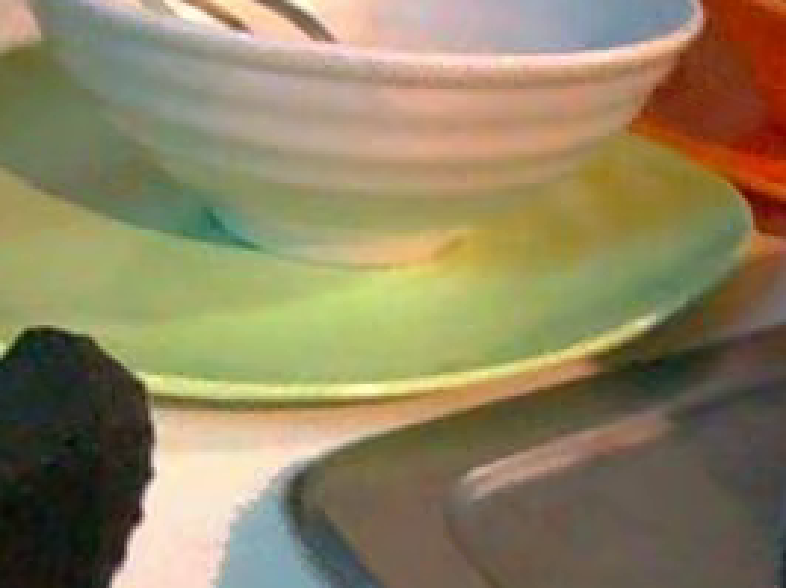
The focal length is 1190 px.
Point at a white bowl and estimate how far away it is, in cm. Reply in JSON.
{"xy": [509, 90], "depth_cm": 22.4}
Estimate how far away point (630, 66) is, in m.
0.238
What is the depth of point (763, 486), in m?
0.234
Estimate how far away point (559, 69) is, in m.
0.225
